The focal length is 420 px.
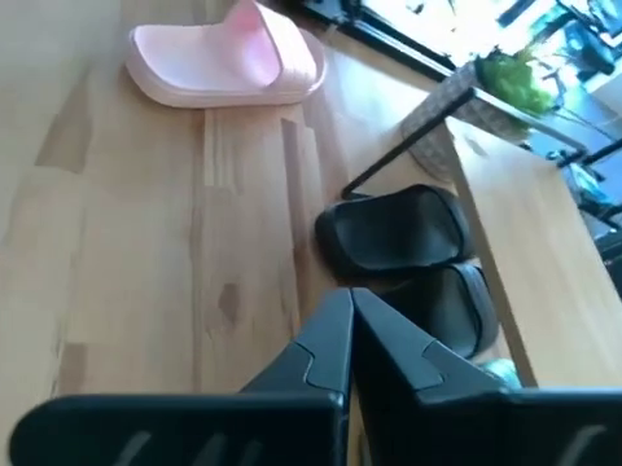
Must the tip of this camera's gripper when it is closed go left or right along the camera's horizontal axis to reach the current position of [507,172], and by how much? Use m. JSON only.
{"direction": "right", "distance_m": 0.174}

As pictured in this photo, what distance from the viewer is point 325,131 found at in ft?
1.70

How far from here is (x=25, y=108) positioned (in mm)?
319

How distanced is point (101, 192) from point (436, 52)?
2.231 feet

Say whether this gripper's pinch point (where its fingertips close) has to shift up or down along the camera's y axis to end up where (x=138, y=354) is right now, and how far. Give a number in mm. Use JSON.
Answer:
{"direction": "down", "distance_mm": 64}

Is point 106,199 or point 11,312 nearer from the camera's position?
point 11,312

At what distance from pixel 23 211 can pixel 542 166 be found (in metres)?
0.48

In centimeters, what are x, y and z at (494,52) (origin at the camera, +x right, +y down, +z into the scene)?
(23.5, -23.2, 53.3)

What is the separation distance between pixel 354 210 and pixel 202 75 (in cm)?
19.9

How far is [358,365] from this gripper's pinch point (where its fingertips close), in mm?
22

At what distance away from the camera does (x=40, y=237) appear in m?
0.28

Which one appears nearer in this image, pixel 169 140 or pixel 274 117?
pixel 169 140

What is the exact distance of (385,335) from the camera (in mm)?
76

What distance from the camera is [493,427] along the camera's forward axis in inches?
1.51

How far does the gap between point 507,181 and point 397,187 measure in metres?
0.18

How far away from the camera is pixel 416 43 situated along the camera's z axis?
29.59 inches

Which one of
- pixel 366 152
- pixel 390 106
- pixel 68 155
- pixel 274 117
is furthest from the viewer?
pixel 390 106

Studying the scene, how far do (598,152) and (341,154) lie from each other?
4.07m

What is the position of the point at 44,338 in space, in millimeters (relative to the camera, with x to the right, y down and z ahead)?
(-165, 66, 259)

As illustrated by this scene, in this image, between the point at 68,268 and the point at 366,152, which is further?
the point at 366,152

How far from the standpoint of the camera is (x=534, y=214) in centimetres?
38.7

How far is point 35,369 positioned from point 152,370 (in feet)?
0.22

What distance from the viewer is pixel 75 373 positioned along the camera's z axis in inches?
10.24

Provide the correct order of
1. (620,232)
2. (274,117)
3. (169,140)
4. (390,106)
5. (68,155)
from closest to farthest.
(68,155), (169,140), (274,117), (390,106), (620,232)

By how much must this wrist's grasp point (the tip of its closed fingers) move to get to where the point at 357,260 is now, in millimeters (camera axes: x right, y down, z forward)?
(33, 8, 294)

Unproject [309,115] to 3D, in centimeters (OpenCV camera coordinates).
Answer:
(-0.2, -14.3, 51.2)

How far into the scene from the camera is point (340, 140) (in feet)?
1.72
